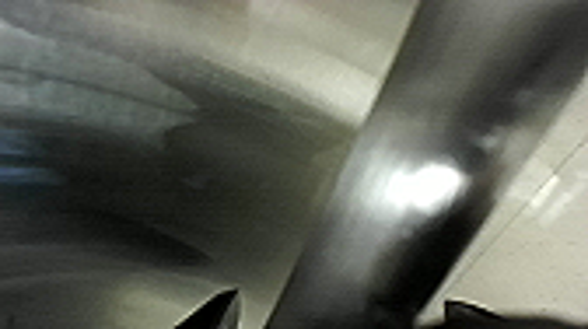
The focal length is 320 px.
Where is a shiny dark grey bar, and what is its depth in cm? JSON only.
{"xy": [488, 71], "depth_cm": 11.9}
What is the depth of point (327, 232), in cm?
15.1
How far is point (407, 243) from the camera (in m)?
0.128
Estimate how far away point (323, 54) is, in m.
0.134
